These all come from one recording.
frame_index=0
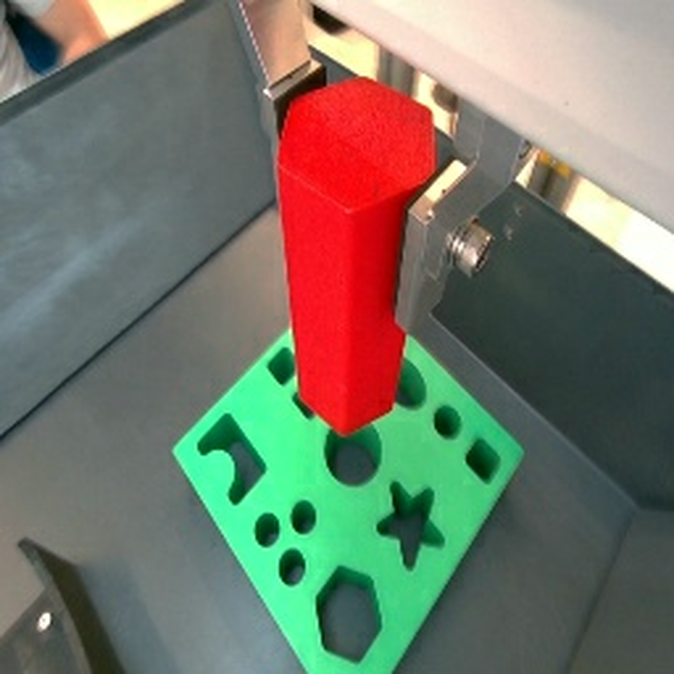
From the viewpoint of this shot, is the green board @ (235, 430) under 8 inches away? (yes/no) No
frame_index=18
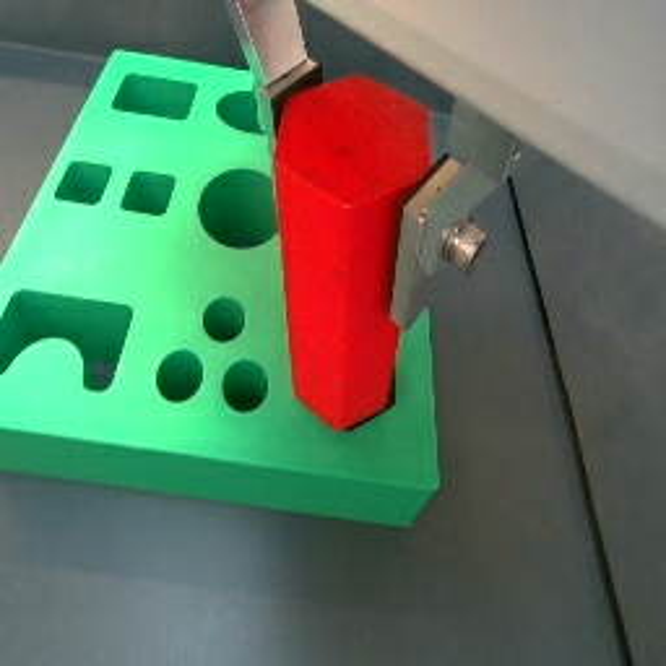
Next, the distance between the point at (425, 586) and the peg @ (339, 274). 5.9 inches
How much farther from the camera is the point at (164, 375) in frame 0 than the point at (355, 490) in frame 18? 10.9 inches
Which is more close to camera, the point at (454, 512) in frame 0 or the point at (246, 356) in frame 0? The point at (454, 512) in frame 0
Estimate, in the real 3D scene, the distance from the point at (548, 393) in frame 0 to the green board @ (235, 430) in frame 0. 12.6 inches
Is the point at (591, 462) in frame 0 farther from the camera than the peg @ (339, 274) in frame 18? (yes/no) Yes
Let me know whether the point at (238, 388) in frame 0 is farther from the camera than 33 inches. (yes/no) No
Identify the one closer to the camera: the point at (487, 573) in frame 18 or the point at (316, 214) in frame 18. The point at (316, 214) in frame 18
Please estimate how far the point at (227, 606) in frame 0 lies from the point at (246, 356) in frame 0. 7.8 inches
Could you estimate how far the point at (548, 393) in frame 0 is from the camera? 16.6 inches
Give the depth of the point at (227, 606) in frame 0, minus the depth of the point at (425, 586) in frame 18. 6.0 inches
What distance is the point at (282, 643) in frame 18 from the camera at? 7.6 inches
